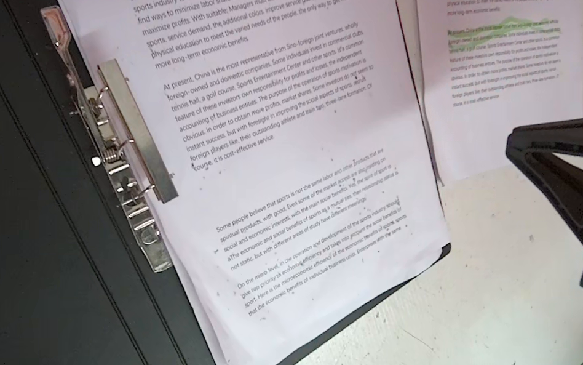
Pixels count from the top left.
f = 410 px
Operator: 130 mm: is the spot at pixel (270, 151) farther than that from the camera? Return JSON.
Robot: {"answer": true}
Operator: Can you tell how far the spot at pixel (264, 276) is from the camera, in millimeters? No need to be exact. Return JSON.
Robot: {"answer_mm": 273}
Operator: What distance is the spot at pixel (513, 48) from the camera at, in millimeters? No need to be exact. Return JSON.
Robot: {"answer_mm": 385}
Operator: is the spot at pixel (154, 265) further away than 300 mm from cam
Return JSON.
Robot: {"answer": false}
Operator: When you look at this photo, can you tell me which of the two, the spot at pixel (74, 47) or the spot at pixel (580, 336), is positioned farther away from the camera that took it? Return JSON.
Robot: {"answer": "spot at pixel (580, 336)"}
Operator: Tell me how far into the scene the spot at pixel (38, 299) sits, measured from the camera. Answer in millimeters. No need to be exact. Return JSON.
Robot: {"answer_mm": 209}
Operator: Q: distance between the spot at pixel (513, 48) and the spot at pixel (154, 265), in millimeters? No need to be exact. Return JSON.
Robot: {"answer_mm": 345}
